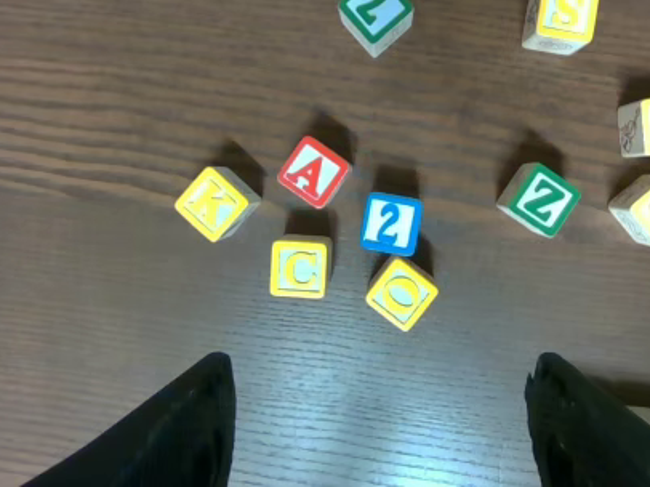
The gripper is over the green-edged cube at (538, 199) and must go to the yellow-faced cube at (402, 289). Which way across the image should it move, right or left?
left

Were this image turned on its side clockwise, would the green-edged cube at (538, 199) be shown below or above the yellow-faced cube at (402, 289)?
below

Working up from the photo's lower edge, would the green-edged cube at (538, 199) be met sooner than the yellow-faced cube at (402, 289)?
no

